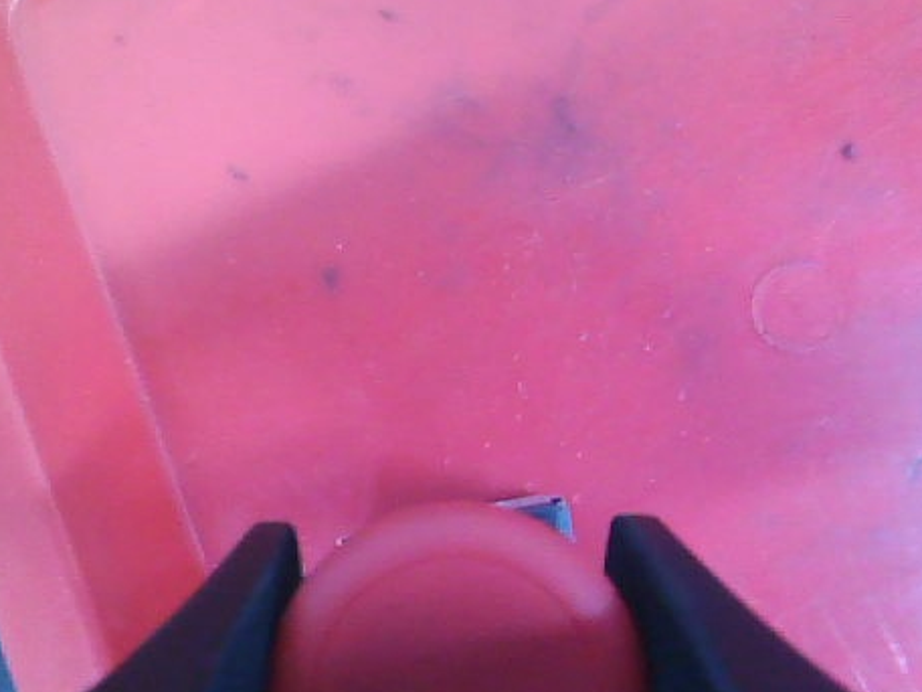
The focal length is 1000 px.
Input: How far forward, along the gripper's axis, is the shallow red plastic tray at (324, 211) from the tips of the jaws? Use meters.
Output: Approx. 0.087 m
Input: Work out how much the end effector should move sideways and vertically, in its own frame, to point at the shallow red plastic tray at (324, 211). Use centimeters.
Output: 2.5 cm left and 2.4 cm up
